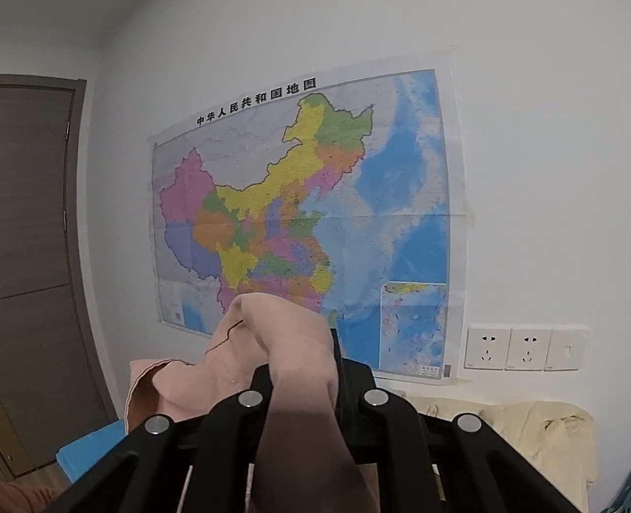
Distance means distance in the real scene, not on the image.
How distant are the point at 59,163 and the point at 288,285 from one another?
146.0cm

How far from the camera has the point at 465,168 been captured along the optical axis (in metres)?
0.463

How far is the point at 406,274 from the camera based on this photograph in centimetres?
51.5

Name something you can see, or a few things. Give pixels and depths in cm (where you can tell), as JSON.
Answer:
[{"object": "brown door", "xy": [11, 261]}, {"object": "cream cloth", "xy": [540, 434]}, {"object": "coloured map", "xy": [308, 221], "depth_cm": 59.7}]

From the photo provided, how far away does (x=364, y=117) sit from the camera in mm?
527

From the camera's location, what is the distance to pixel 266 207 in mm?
644

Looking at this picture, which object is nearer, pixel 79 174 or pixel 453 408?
pixel 453 408

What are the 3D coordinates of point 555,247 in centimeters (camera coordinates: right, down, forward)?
(43.2, -2.0, 41.9)

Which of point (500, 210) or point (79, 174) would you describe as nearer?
point (500, 210)

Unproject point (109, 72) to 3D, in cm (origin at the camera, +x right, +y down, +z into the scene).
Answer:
(-103.3, -94.7, 106.3)

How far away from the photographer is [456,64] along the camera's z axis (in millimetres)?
441

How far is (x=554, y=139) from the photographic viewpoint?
1.270 ft

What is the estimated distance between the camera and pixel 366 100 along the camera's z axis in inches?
20.56

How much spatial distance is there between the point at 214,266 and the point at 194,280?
9.4cm

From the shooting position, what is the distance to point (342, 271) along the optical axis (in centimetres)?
57.0

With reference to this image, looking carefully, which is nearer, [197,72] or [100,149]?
[197,72]

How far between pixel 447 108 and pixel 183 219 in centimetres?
71.1

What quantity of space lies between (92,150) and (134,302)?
0.841 m
